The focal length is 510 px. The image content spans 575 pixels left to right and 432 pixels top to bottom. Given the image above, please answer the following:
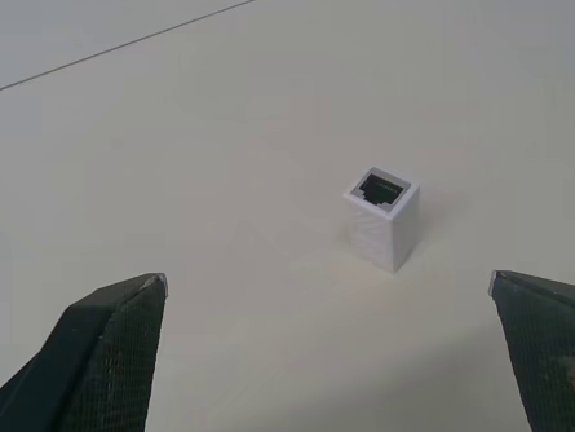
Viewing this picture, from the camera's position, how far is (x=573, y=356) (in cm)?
7.2

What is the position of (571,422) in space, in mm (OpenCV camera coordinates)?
(41, 30, 72)

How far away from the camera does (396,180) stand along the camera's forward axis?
0.168 m

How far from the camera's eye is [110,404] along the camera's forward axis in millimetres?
70

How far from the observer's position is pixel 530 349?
86 millimetres

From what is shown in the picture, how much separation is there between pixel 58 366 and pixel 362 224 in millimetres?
124

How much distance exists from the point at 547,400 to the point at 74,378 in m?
0.071

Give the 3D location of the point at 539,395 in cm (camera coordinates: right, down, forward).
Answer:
(4.2, 3.0, 8.3)

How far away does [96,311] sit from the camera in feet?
0.248

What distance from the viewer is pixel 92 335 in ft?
0.226

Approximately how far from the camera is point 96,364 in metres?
0.066

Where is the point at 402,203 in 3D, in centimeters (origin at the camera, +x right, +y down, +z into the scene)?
(3.7, -0.4, 16.4)

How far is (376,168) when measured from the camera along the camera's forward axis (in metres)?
0.171

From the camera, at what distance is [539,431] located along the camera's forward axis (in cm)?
8.2
